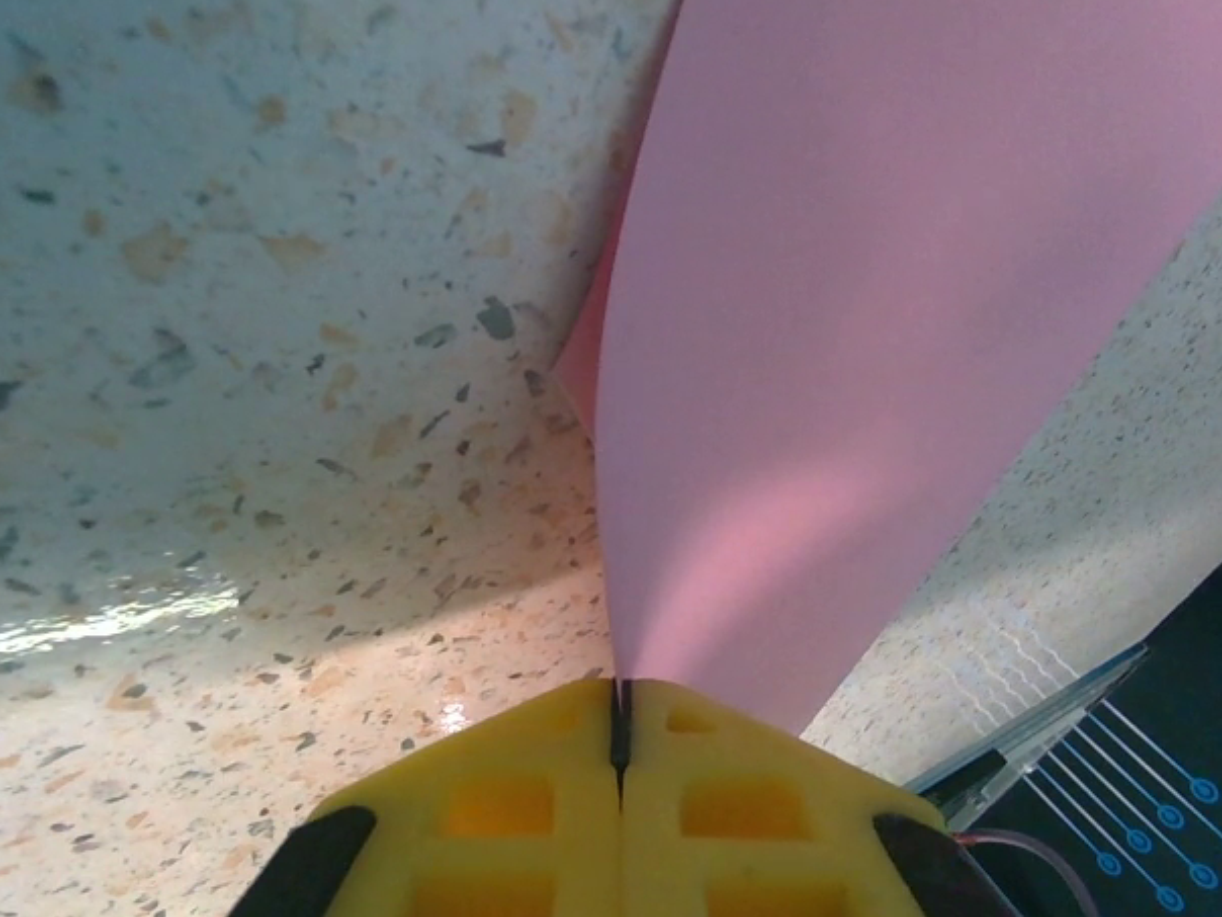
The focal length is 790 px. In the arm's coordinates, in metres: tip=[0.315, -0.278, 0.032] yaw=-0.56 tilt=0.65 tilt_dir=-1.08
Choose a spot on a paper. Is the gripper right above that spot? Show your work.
Paper: at (895, 292)
Where the gripper would land: (539, 600)
Gap right in the picture: about 0.053 m
Gap up in the picture: about 0.032 m
Picture right, in the arm's axes = (cos(yaw), sin(yaw)) = (cos(-0.56), sin(-0.56)) = (0.847, -0.531)
Picture up, in the arm's axes = (-sin(yaw), cos(yaw)) = (0.531, 0.847)
Move = gap right * picture right + gap up * picture up = 0.053 * (0.847, -0.531) + 0.032 * (0.531, 0.847) = (0.062, -0.001) m
Target = tip + move = (0.315, -0.278) + (0.062, -0.001) = (0.377, -0.279) m
Length of the move = sqrt(0.062^2 + (-0.001)^2) = 0.062 m
Lined up (within 0.02 m)? 0.062 >= 0.02, so no
